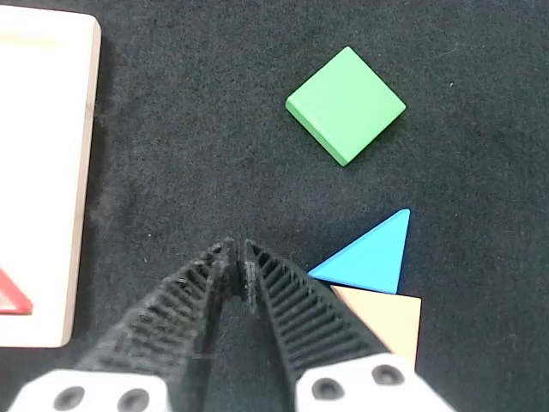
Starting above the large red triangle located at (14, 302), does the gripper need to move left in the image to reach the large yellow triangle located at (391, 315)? No
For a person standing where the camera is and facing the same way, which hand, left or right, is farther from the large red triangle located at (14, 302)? Right
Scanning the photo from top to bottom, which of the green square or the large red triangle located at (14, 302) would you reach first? The green square
